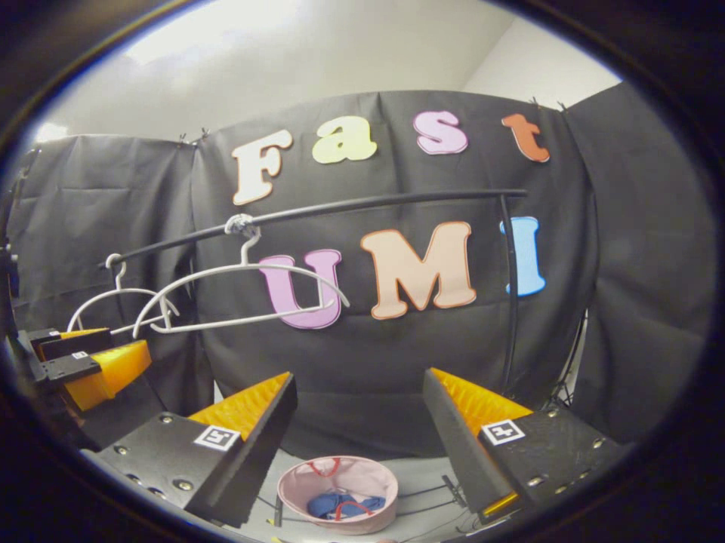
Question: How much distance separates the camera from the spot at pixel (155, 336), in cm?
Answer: Roughly 60.7 cm.

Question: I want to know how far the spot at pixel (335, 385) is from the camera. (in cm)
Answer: Around 79.5 cm.

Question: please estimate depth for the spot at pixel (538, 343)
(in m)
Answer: About 0.693 m.

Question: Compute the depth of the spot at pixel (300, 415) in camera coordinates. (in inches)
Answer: Close to 32.3 in.

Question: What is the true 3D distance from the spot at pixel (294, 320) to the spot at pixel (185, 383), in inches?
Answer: Somewhere around 23.0 in.

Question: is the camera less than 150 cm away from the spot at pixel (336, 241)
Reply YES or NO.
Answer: YES

